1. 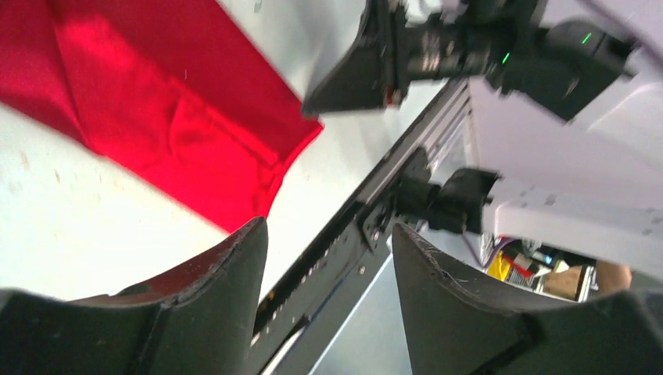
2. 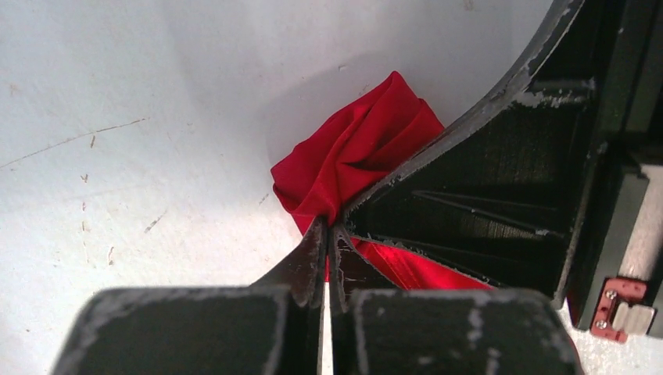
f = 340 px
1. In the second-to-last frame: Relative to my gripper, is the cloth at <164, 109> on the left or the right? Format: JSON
{"value": "left"}
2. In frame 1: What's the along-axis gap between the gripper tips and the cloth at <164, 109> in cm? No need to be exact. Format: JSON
{"value_cm": 14}
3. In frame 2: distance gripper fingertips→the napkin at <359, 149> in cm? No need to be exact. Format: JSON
{"value_cm": 4}
